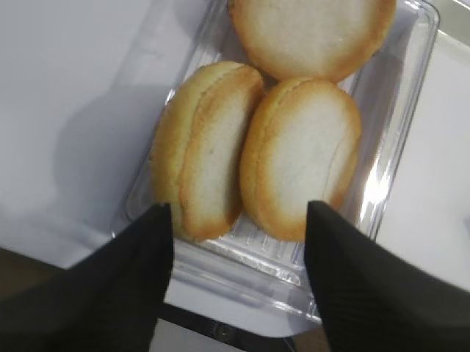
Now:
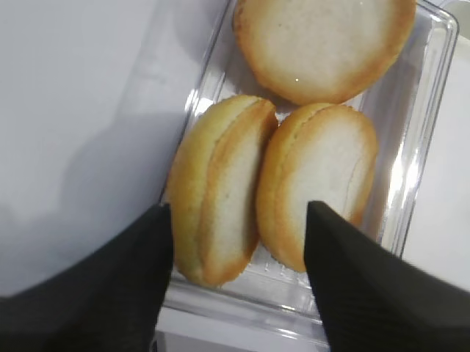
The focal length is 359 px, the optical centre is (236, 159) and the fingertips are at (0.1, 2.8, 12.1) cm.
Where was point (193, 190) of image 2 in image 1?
[178, 136]
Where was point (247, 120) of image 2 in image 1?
[234, 82]
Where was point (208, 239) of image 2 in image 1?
[189, 187]
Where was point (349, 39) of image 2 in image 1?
[336, 23]
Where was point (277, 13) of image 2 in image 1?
out of view
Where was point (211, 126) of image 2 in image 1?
[198, 80]
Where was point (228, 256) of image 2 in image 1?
[208, 212]
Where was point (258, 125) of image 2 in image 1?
[245, 91]
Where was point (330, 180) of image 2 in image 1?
[313, 153]
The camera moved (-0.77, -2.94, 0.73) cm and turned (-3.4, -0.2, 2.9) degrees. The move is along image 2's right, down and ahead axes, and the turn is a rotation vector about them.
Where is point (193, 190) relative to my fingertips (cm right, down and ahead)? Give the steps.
In image 1: (178, 136)
Lens distortion: small
Without the rotation = (178, 136) rotated by (3.4, 0.2, -2.9) degrees = (177, 117)
Disparity in y = 117 − 190 = -73 px
Pixels from centre = 117 − 159 = -42 px
Depth = (focal length × move down − pixels from centre × move ahead) ÷ disparity = (359 × (-2.94) − (-42) × 0.73) ÷ (-73) = (-1055.46 − (-30.66)) ÷ (-73) = -1024.8 ÷ (-73) = 14.0 cm
Right of the camera = (x − centre x) × depth ÷ focal length = (193 − 236) × 14.0 ÷ 359 = -1.7 cm
Down from the camera = (y − centre y) × depth ÷ focal length = (190 − 159) × 14.0 ÷ 359 = 1.2 cm
From the fingertips = (right, down, depth) − fingertips = (-1.7, 1.2, 14.0) − (0.1, 2.8, 12.1) = (-1.8, -1.6, 1.9) cm
Is that point where the fingertips would close? no
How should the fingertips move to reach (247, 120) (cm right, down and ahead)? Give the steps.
In image 1: (234, 82)
Lens distortion: small
Without the rotation = (234, 82) rotated by (3.4, 0.2, -2.9) degrees = (231, 60)
Disparity in y = 60 − 120 = -60 px
Pixels from centre = 60 − 159 = -99 px
Depth = (focal length × move down − pixels from centre × move ahead) ÷ disparity = (359 × (-2.94) − (-99) × 0.73) ÷ (-60) = (-1055.46 − (-72.27)) ÷ (-60) = -983.19 ÷ (-60) = 16.4 cm
Right of the camera = (x − centre x) × depth ÷ focal length = (247 − 236) × 16.4 ÷ 359 = 0.5 cm
Down from the camera = (y − centre y) × depth ÷ focal length = (120 − 159) × 16.4 ÷ 359 = -1.8 cm
From the fingertips = (right, down, depth) − fingertips = (0.5, -1.8, 16.4) − (0.1, 2.8, 12.1) = (0.4, -4.6, 4.3) cm
Is that point where the fingertips would close? no
